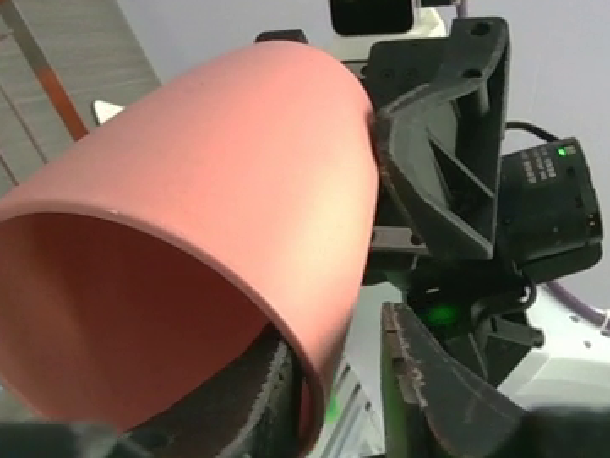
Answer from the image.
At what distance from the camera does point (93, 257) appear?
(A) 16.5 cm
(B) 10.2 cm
(A)

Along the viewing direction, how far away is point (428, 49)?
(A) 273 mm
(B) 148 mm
(A)

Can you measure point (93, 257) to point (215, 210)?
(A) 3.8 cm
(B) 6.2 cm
(B)

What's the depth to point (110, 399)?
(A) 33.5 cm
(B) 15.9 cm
(B)

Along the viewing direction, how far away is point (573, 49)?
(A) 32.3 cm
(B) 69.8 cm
(B)

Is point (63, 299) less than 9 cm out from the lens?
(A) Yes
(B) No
(B)

